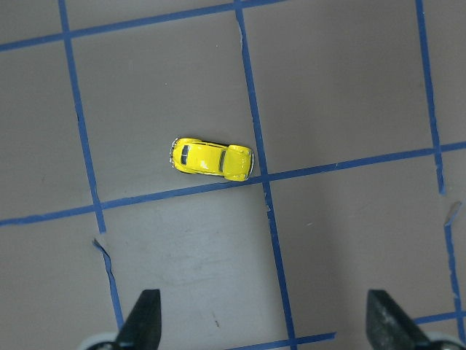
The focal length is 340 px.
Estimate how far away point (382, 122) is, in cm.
46.6
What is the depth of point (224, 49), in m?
0.462
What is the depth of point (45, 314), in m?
0.490
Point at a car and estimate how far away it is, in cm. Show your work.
Position in the image: (212, 158)
Opposite edges: (170, 153), (252, 165)
Apparent size = √((252 - 170)² + (165 - 153)²) = 83 px
Actual size ≈ 11.4 cm
Distance from the camera = focal length · actual size / apparent size = 340 · 11.4 / 83 = 46.7 cm
